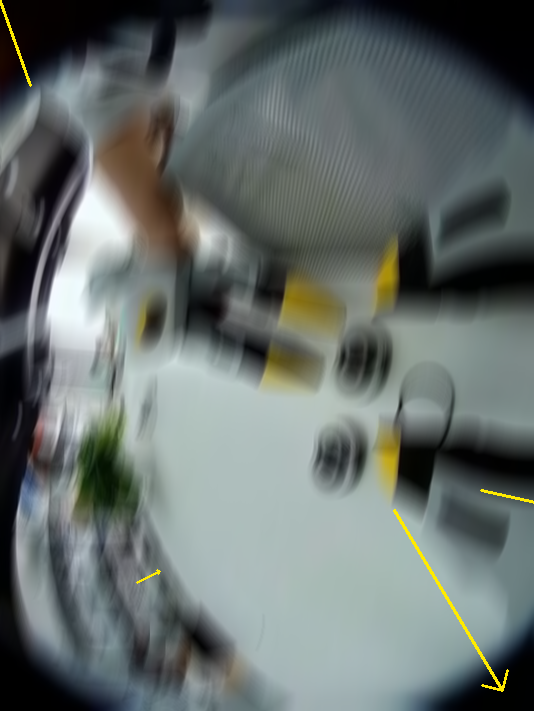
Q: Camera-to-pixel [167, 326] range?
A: About 6.8 inches.
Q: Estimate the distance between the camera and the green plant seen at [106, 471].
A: About 21.4 inches.
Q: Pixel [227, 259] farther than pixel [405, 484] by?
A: About 3.7 inches.
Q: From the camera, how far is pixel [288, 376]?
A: About 7.7 inches.
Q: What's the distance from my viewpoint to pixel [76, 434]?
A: About 109.0 inches.
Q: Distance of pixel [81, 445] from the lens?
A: About 22.5 inches.
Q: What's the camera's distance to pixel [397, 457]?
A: About 3.2 inches.
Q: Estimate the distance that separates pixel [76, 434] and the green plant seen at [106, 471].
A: About 142.1 inches.
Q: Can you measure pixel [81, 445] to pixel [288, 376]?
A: About 31.8 inches.
